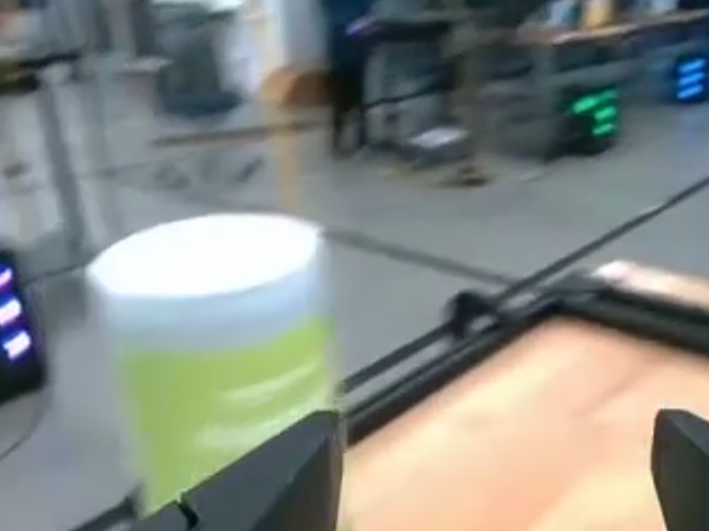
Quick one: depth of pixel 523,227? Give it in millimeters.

3665 millimeters

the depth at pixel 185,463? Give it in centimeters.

34.5 centimeters

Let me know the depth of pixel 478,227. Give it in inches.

146.3 inches

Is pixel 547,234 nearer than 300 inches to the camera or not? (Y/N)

Y

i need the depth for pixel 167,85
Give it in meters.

5.129 meters

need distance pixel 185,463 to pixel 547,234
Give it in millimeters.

3356 millimeters

